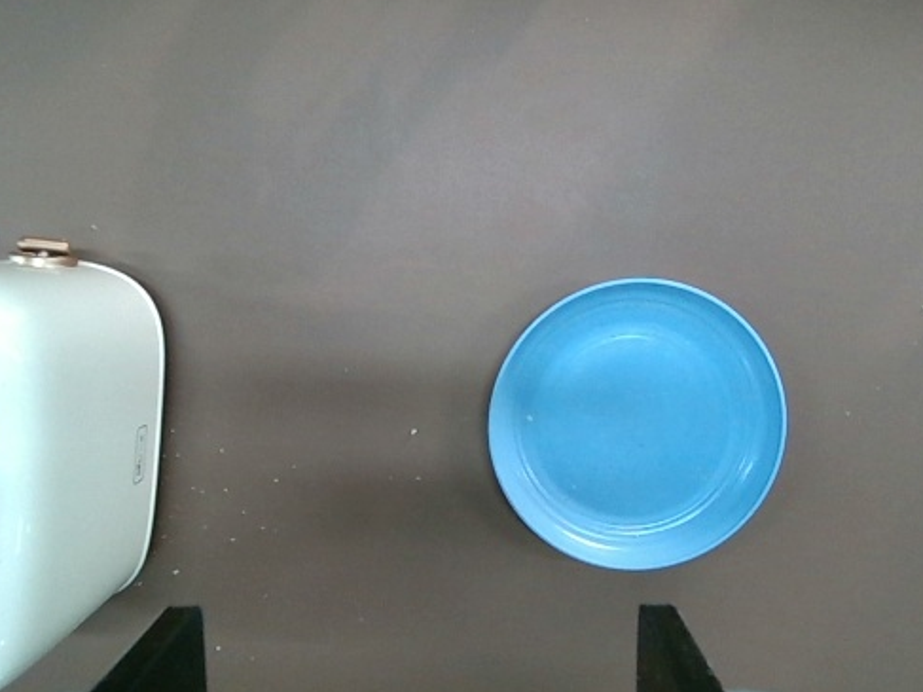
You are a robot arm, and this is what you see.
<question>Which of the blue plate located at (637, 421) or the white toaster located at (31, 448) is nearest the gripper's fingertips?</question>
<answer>Weighing the blue plate located at (637, 421) against the white toaster located at (31, 448), the one closer to the hand is the white toaster.</answer>
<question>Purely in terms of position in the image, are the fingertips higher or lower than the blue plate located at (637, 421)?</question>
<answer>The fingertips are lower in the image.</answer>
